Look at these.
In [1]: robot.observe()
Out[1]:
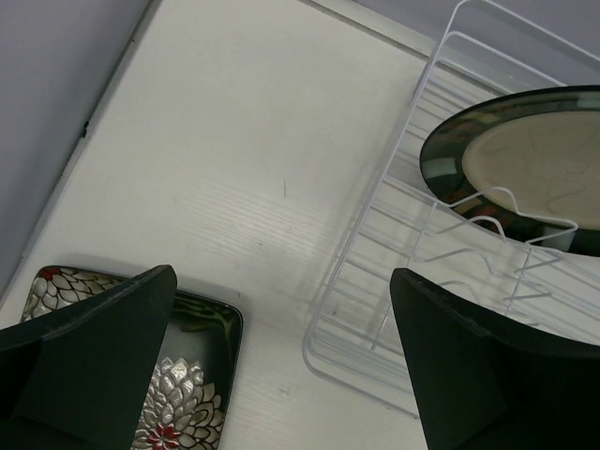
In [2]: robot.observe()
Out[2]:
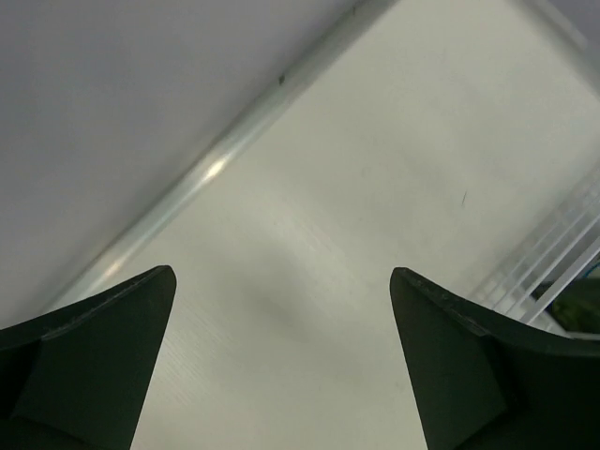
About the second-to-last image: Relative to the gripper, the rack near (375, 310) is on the right.
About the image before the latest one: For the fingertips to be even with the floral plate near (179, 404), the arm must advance 0.006 meters.
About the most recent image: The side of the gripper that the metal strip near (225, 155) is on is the left.
